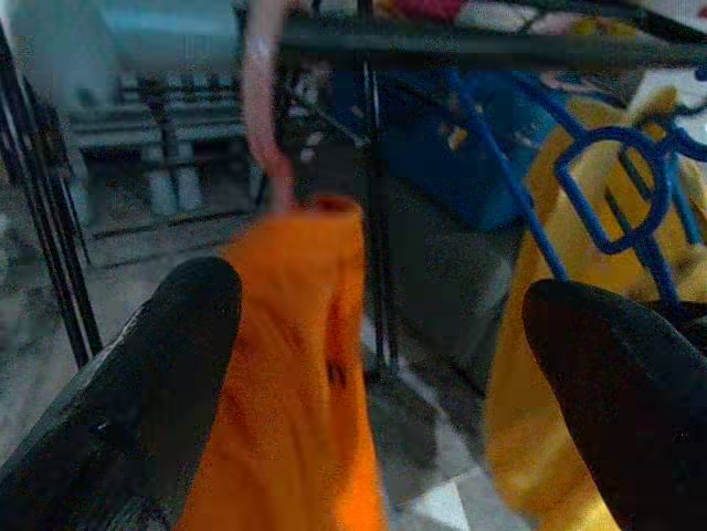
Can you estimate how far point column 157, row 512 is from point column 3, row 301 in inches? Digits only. 46.8
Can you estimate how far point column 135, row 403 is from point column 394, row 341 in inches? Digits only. 36.1
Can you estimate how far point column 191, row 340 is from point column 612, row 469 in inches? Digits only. 2.8
